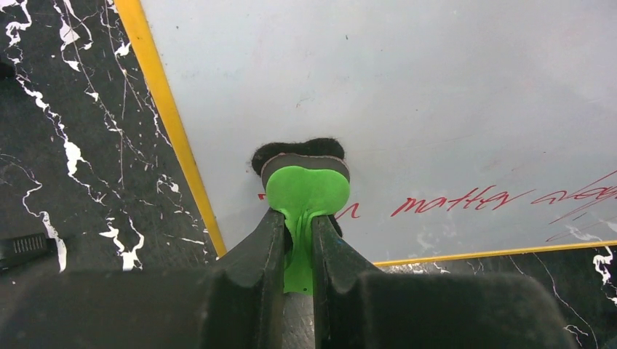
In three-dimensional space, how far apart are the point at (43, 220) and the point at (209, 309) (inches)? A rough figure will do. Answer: 11
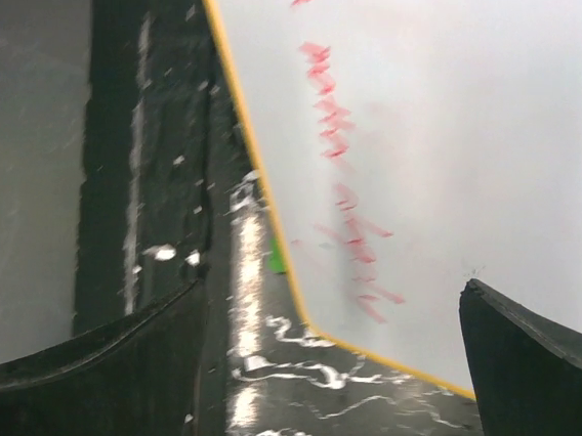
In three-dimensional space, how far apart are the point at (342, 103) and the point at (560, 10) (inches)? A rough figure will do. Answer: 5
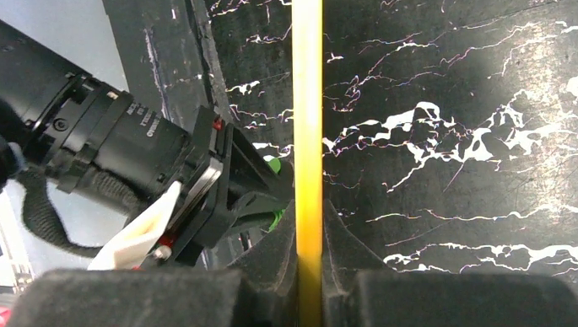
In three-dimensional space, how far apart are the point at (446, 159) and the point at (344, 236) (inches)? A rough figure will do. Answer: 10
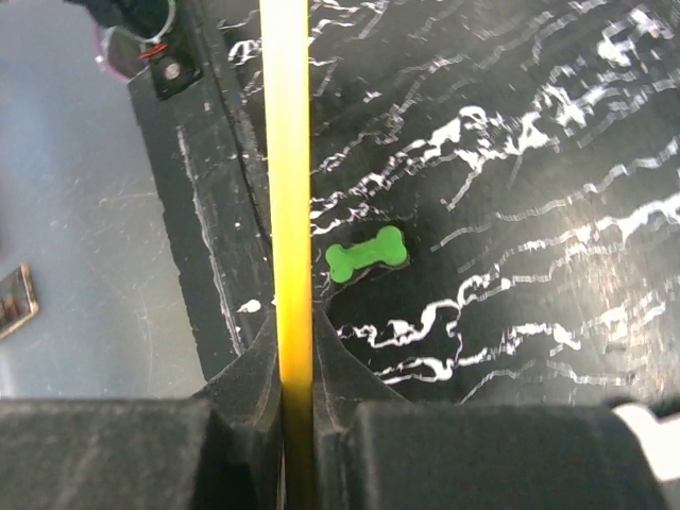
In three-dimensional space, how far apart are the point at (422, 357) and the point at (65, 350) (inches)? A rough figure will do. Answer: 19
